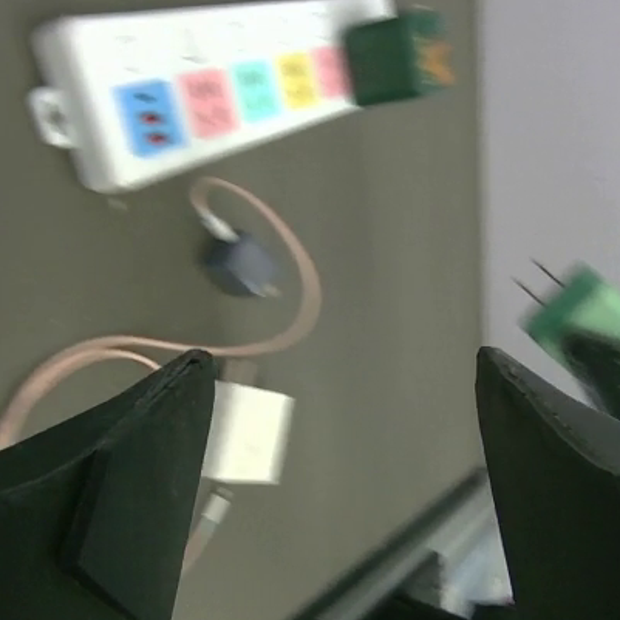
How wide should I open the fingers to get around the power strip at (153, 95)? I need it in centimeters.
8.4 centimeters

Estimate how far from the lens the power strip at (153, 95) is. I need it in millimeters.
306 millimeters

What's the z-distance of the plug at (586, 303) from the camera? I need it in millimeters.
262 millimeters

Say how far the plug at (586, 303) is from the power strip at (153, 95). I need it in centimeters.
23.2 centimeters

